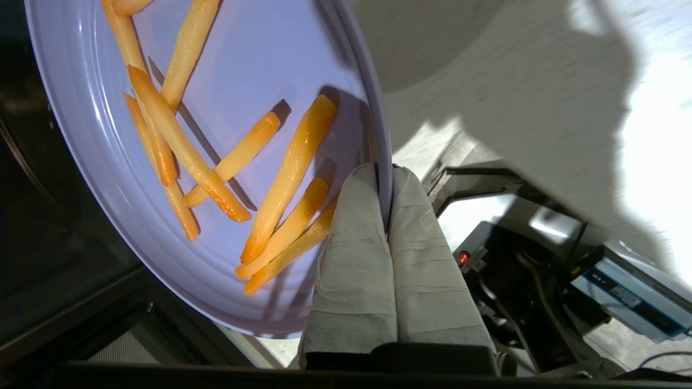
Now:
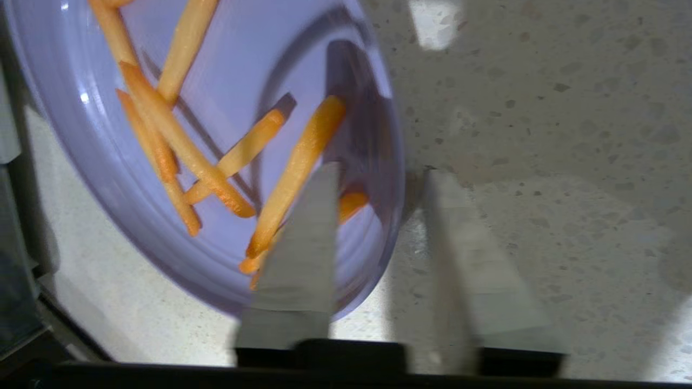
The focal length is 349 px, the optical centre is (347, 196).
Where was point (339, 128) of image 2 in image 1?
moved
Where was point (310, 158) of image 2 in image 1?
moved
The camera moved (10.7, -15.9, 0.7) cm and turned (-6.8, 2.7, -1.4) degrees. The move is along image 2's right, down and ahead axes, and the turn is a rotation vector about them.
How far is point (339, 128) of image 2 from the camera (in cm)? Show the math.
Same point in image 1: it moved, so can't triangulate
Estimated depth ≈ 12.9 cm
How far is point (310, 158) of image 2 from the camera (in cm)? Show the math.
Same point in image 1: it moved, so can't triangulate
Estimated depth ≈ 13.0 cm
